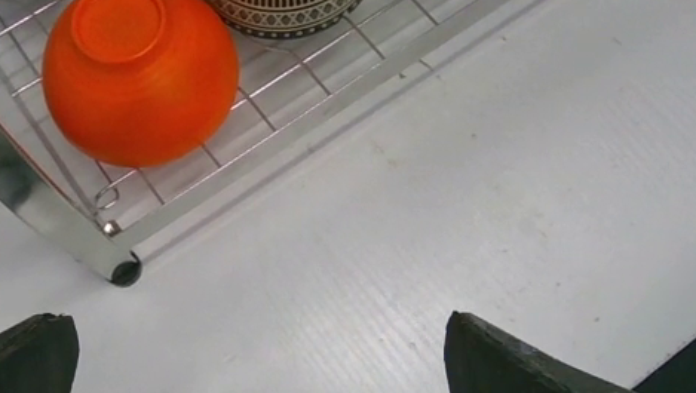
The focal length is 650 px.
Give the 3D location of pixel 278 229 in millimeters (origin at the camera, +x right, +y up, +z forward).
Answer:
(-44, -20, 397)

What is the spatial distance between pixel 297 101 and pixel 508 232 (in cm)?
15.0

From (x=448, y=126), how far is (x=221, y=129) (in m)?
0.15

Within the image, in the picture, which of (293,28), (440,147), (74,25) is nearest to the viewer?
(74,25)

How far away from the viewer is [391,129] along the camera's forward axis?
1.386 ft

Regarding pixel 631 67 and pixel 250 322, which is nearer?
pixel 250 322

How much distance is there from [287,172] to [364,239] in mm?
64

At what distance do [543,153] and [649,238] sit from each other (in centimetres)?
7.9

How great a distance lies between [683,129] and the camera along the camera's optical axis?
1.429 ft

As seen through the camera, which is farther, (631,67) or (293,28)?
(631,67)

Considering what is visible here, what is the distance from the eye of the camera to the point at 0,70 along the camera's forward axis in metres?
0.37

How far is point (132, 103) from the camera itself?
1.052 feet

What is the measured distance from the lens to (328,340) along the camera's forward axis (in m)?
0.38

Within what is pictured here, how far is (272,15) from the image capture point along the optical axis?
36.2cm

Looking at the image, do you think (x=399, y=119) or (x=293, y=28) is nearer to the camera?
(x=293, y=28)

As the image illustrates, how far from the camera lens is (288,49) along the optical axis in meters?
0.38

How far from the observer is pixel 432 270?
1.297ft

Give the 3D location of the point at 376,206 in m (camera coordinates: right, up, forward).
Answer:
(0.016, -0.007, 0.406)

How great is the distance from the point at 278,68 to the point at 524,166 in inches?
6.49

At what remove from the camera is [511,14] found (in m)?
0.46

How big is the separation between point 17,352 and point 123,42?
23.8 centimetres

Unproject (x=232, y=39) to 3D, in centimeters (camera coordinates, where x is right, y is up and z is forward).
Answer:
(-6.9, 9.2, 38.1)

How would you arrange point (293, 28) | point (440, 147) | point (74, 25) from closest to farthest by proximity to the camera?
1. point (74, 25)
2. point (293, 28)
3. point (440, 147)
